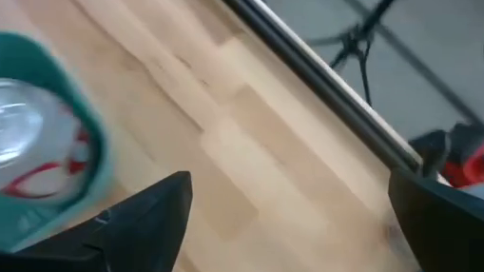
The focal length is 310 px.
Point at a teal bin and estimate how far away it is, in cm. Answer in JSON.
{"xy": [9, 223], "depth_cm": 24.9}
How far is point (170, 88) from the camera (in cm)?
32.0
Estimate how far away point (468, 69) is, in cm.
147.3
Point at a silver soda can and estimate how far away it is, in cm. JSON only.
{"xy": [27, 134], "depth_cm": 16.2}
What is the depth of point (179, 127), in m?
0.308
